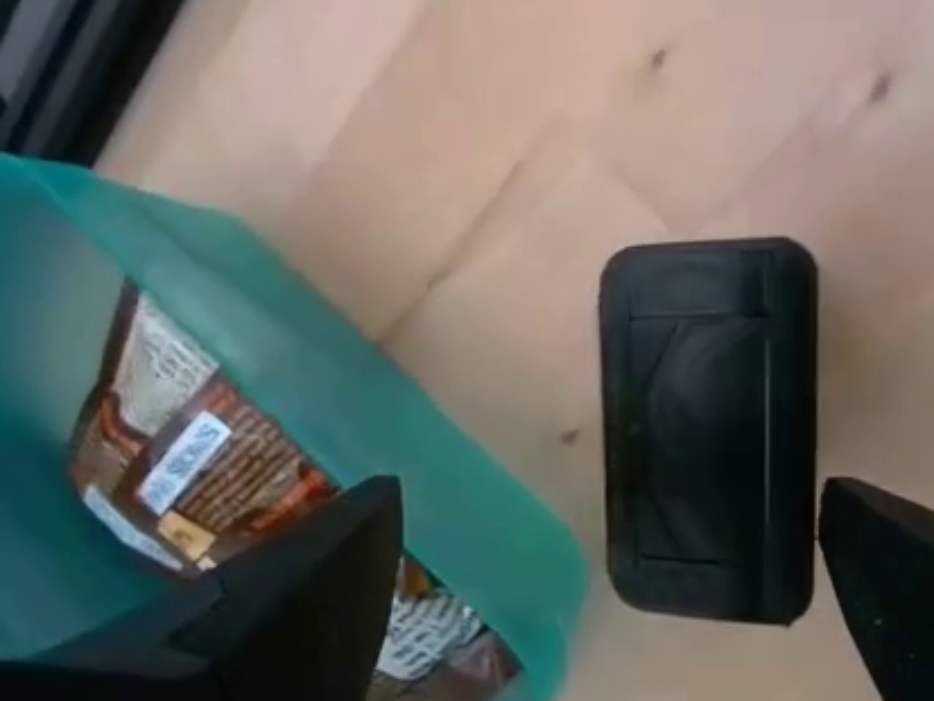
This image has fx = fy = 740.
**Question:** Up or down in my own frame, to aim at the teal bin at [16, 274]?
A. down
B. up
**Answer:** B

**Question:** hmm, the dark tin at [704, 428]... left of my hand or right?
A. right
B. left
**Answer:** A

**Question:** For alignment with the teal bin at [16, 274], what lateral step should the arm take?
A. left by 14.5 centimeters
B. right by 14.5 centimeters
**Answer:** A

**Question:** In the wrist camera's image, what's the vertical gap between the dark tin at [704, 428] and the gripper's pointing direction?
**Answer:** up by 1.6 centimeters

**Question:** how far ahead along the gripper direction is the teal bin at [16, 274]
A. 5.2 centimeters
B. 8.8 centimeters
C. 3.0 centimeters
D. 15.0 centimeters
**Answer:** B

